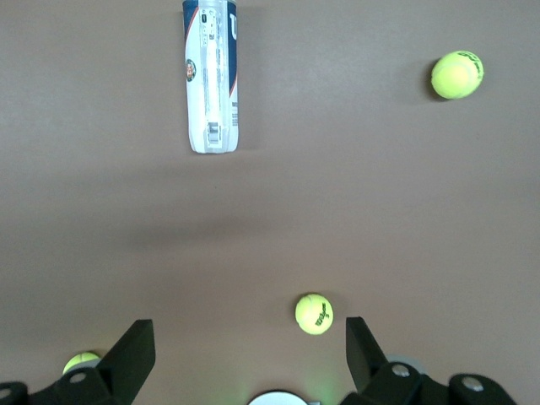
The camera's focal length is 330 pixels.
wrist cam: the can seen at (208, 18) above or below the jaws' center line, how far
In gripper coordinates, the vertical delta from the gripper's pointing axis to the can seen at (208, 18) is 27 centimeters up.
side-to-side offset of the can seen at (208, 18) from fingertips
The left/right displacement of the can seen at (208, 18) relative to the tool tip is 7 centimeters to the left.
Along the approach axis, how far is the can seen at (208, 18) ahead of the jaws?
The approach depth from the fingertips to the can seen at (208, 18) is about 29 centimeters.
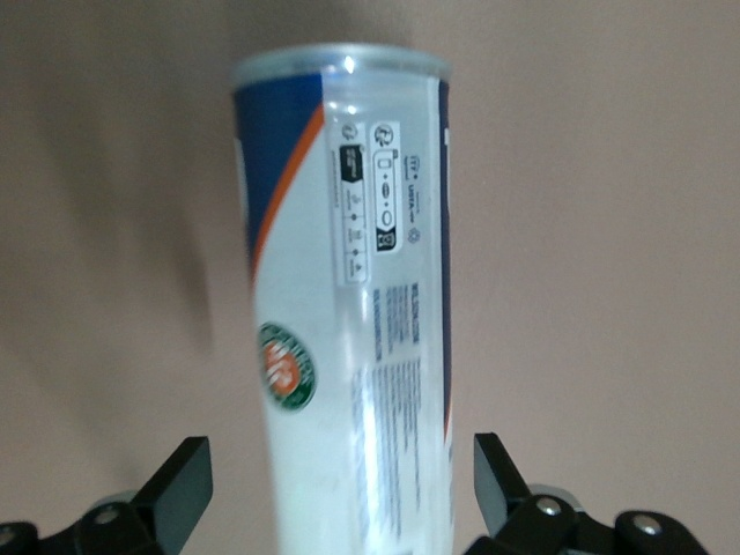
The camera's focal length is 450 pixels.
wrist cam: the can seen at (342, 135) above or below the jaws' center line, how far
In gripper coordinates, the vertical delta from the gripper's pointing axis to the can seen at (342, 135) is 10 centimeters up.
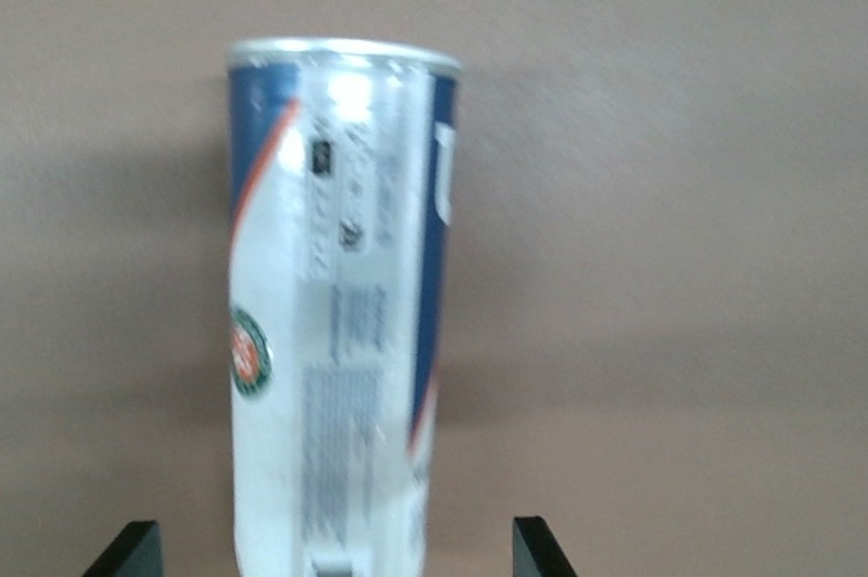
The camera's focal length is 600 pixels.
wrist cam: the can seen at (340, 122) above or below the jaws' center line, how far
In gripper coordinates, the vertical delta from the gripper's pointing axis to the can seen at (340, 122) is 11 centimeters up.
